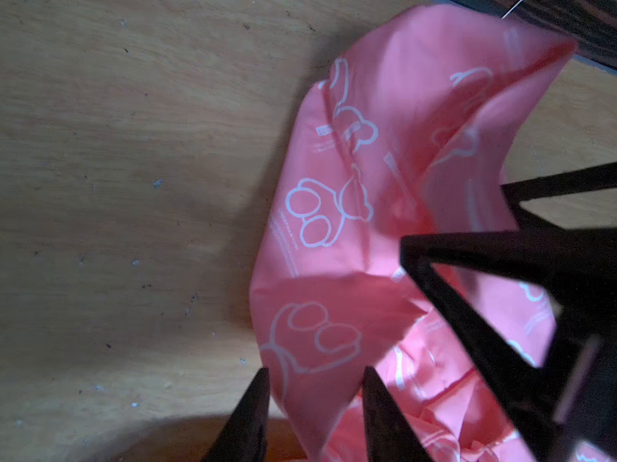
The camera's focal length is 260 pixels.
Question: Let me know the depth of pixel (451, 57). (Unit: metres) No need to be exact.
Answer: 0.16

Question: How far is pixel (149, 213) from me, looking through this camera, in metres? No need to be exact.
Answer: 0.14

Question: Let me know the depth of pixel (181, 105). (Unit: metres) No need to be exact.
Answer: 0.16

